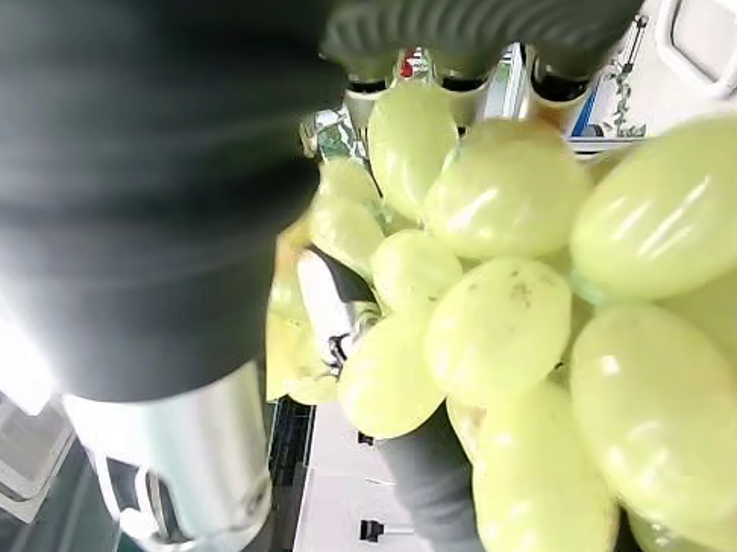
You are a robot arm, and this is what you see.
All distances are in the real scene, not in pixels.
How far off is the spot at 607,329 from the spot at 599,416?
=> It's about 0.6 in.
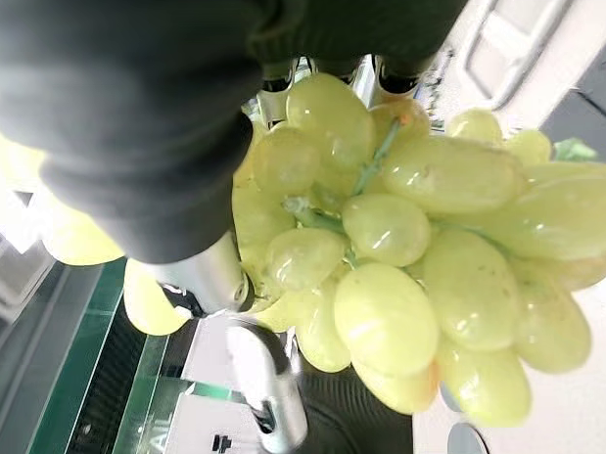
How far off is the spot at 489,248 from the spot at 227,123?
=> It's about 3.2 in.
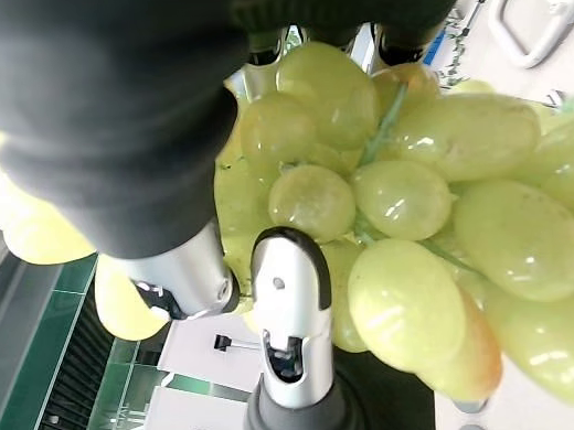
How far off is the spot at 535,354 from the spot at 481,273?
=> It's about 0.9 in.
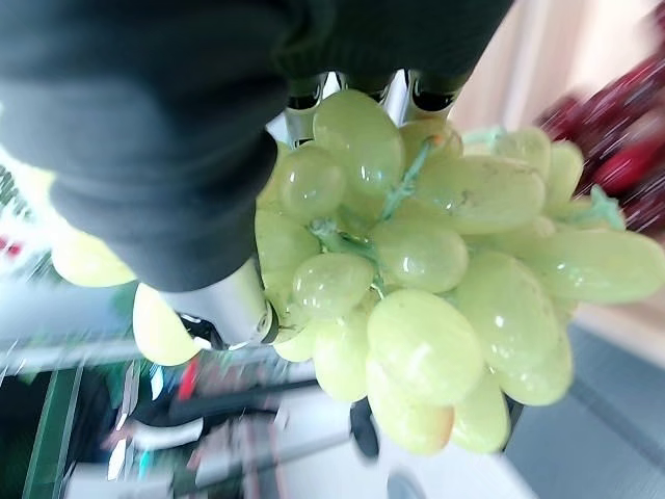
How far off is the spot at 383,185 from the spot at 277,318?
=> It's about 2.2 in.
